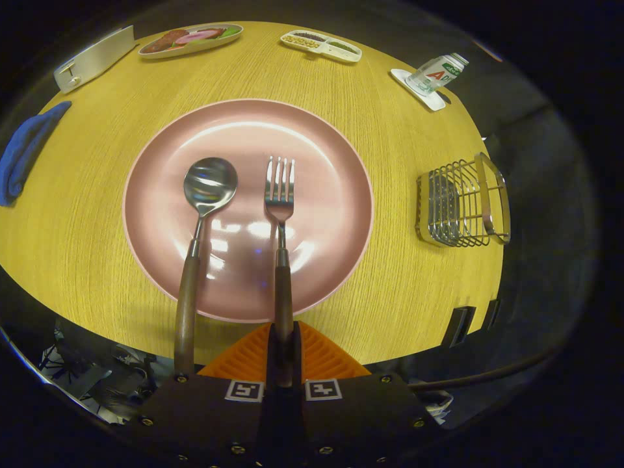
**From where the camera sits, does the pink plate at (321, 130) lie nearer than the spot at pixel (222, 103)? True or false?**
False.

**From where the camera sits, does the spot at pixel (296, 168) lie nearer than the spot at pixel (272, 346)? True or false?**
False.

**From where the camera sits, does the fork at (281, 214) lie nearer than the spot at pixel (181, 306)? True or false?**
False.

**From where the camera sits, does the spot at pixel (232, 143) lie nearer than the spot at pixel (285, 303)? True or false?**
False.

